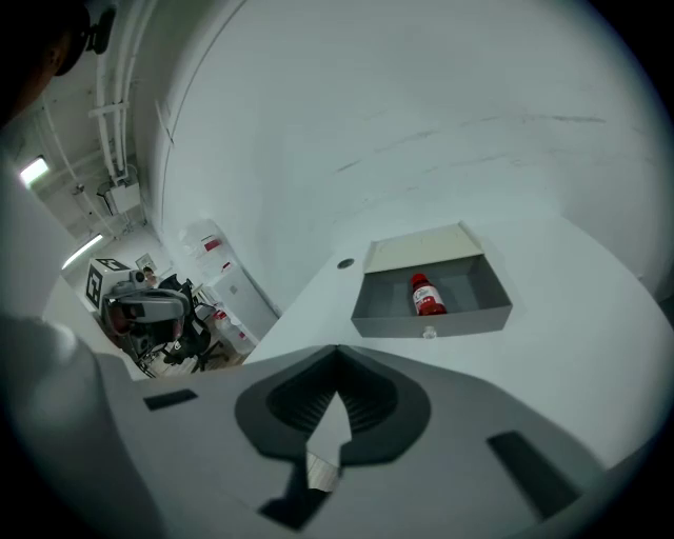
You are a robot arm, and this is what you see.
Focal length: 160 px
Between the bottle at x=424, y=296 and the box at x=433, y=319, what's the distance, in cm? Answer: 5.3
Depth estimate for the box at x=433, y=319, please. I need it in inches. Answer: 7.5
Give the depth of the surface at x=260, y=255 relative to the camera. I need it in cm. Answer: 96.3
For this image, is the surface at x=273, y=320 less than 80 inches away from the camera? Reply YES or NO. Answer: YES
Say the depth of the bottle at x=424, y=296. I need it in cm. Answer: 23.7
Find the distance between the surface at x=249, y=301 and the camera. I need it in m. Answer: 1.181
